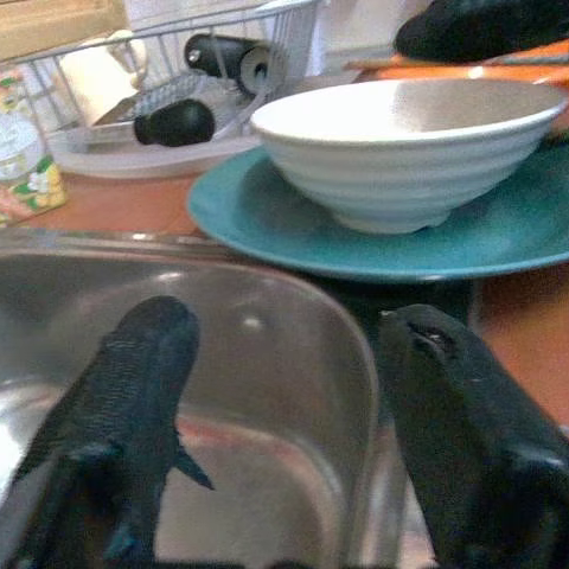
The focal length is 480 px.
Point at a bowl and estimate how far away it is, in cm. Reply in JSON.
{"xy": [402, 142], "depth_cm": 18.7}
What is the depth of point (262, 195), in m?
0.303
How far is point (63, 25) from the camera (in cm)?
59.9
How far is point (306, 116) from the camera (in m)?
0.311
